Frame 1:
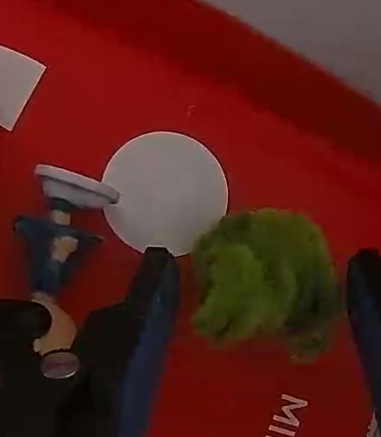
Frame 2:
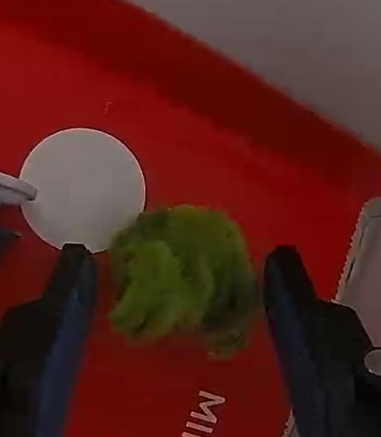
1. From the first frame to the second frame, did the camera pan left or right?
right
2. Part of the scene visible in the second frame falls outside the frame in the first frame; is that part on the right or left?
right
